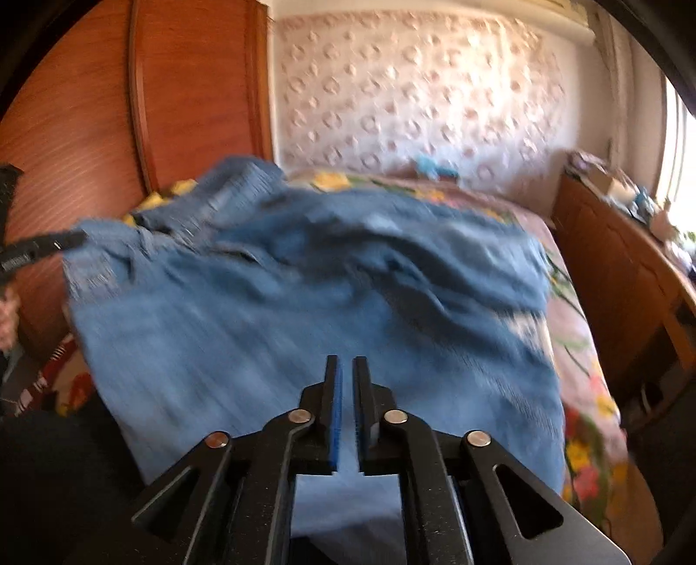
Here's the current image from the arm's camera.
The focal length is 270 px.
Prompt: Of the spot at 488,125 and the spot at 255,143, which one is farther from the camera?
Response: the spot at 488,125

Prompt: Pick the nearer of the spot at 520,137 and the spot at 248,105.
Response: the spot at 248,105

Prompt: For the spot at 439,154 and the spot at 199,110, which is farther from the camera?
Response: the spot at 439,154

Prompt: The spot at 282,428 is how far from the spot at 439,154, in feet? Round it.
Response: 7 ft

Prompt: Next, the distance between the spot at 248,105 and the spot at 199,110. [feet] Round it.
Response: 1 ft

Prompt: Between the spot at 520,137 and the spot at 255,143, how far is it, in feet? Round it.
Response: 6 ft

